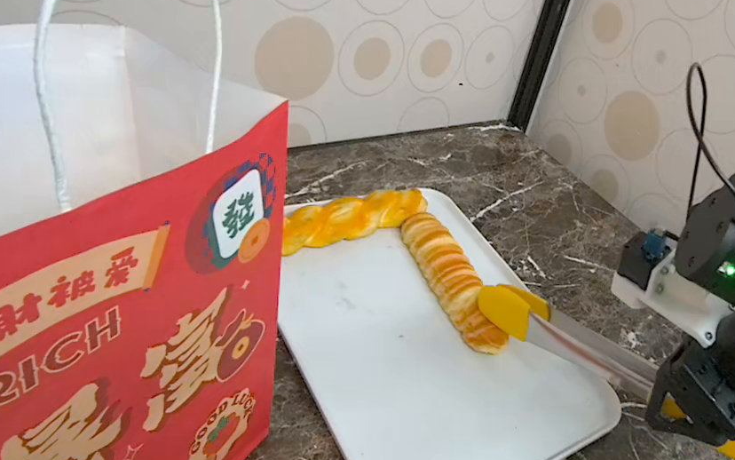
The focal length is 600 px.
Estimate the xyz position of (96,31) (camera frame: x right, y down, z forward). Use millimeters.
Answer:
(-134, -98, 364)

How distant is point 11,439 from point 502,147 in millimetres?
774

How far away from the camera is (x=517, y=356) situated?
0.592 meters

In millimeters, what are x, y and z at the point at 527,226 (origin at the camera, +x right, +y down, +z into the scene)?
(220, -5, 781)

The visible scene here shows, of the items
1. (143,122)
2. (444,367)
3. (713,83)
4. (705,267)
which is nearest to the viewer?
(705,267)

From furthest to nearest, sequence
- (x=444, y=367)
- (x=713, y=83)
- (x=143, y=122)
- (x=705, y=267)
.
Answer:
(x=713, y=83) > (x=444, y=367) > (x=143, y=122) > (x=705, y=267)

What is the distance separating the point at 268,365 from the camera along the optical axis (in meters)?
0.434

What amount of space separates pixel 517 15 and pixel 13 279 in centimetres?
85.6

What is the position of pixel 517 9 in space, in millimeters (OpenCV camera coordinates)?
(247, -334, 935)

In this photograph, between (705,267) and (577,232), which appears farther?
(577,232)

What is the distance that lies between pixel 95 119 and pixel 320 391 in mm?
270

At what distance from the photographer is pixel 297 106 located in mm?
847

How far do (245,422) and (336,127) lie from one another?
522 millimetres

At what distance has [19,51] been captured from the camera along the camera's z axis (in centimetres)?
34.8

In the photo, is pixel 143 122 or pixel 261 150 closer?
pixel 261 150

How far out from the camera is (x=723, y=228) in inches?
11.74

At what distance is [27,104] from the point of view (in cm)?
35.8

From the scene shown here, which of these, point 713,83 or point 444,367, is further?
point 713,83

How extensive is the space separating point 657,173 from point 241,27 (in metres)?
0.615

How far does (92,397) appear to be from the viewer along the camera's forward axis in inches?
12.12

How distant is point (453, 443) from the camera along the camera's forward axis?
0.508 meters

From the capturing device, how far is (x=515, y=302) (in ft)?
1.808

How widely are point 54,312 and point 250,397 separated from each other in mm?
190
